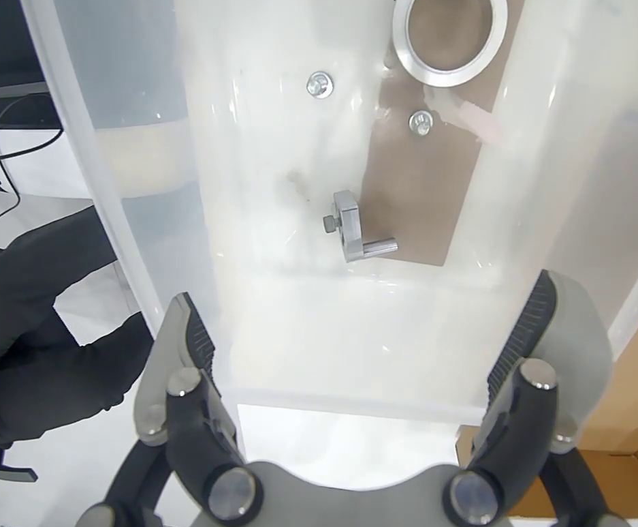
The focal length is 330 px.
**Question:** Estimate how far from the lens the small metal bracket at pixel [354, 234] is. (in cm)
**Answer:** About 20 cm

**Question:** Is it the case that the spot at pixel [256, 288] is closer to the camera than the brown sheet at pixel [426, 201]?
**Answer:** No

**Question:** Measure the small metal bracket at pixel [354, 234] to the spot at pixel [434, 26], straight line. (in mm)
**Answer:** About 109 mm

